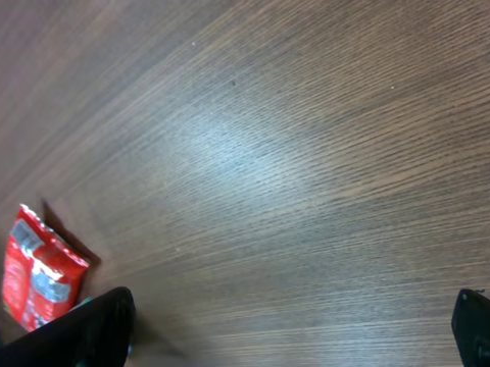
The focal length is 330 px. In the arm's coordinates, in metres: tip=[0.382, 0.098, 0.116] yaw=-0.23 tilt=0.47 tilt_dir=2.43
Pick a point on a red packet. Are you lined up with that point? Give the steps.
Red packet: pixel (46, 268)
Spot straight below the gripper: (378, 200)
Gap right in the picture ≈ -0.331 m
Gap up in the picture ≈ -0.106 m
Picture right, in the arm's axes = (cos(yaw), sin(yaw)) = (cos(-0.23), sin(-0.23)) = (0.974, -0.228)
Picture up, in the arm's axes = (-sin(yaw), cos(yaw)) = (0.228, 0.974)
Move = gap right × picture right + gap up × picture up = -0.331 × (0.974, -0.228) + (-0.106) × (0.228, 0.974) = (-0.347, -0.028) m
Target = tip + move = (0.382, 0.098) + (-0.347, -0.028) = (0.035, 0.070) m
Distance to move = √((-0.347)² + (-0.028)²) = 0.348 m
Lined up (within 0.02 m)? 0.348 ≥ 0.02, so no
